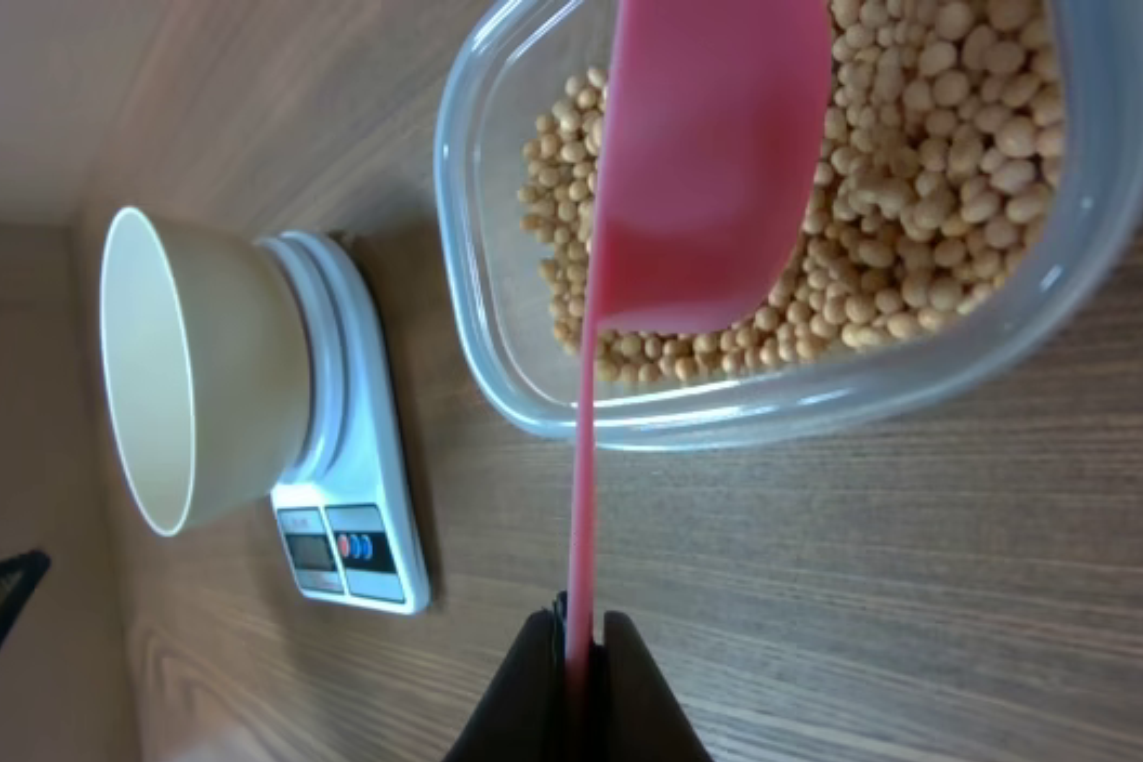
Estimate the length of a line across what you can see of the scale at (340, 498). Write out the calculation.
Physical size ≈ 21.5 cm
Edges: (291, 231), (361, 606)
Size in pixels = √((361 - 291)² + (606 - 231)²) = 381 px
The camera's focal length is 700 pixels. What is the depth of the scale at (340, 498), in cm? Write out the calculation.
Distance = focal length · physical size / size in pixels = 700 · 21.5 / 381 = 39.5 cm
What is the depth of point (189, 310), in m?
0.300
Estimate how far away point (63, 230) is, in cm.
98.5
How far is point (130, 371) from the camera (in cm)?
41.8
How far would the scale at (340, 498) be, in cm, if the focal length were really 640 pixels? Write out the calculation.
Distance = focal length · physical size / size in pixels = 640 · 21.5 / 381 = 36.1 cm
